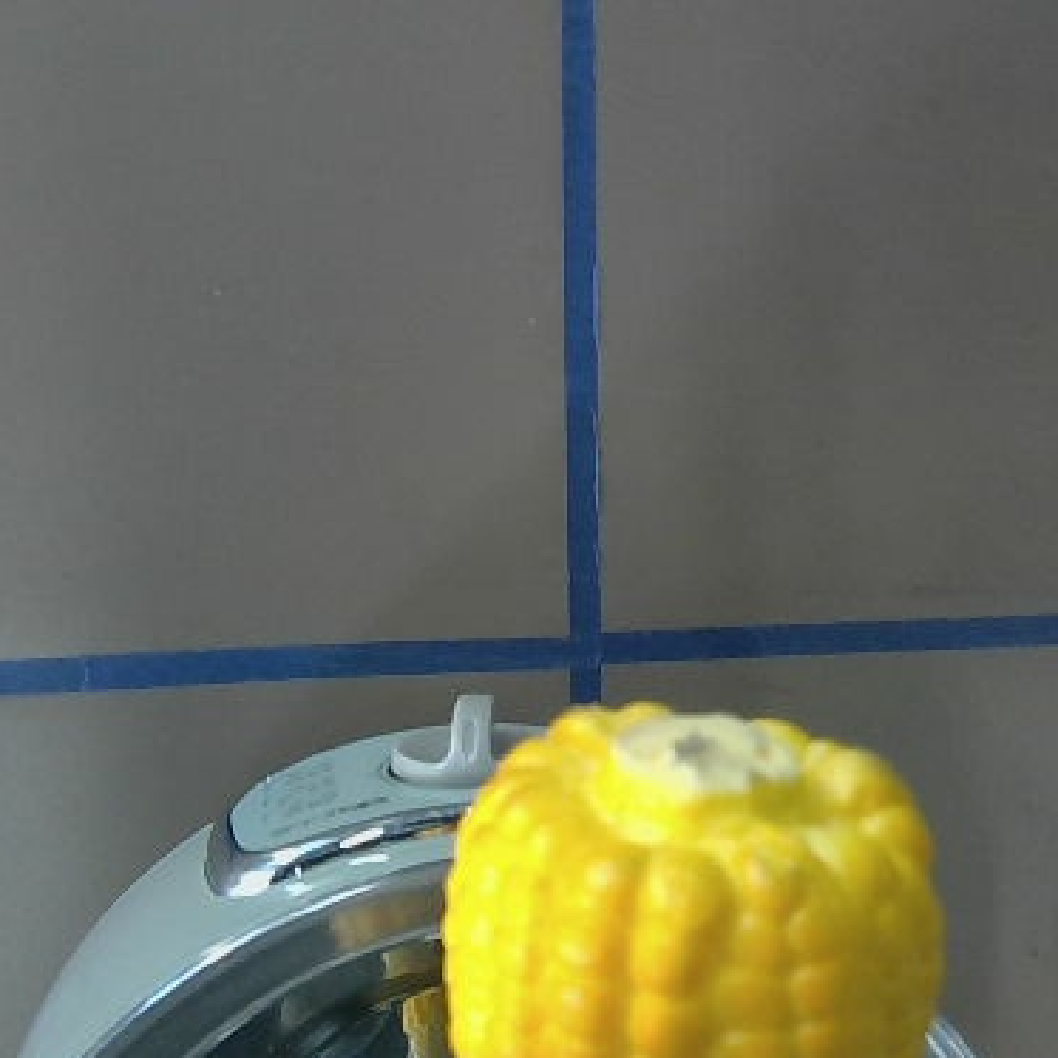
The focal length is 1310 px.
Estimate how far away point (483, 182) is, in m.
0.372
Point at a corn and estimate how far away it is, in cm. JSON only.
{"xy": [690, 934], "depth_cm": 11.9}
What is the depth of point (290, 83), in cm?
35.8
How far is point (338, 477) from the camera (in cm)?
37.3
